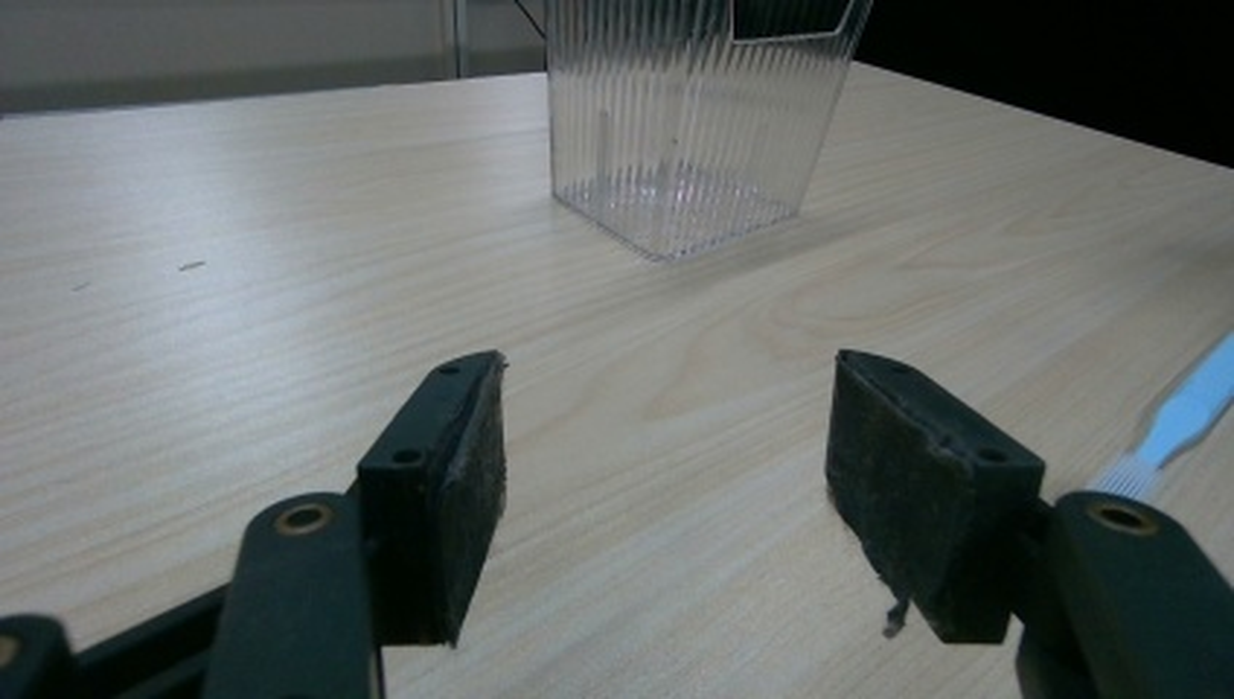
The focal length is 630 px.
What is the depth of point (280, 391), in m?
0.18
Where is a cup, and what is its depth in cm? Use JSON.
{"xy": [694, 123], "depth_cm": 22.4}
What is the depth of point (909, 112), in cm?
49.2
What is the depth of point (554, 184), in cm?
29.5
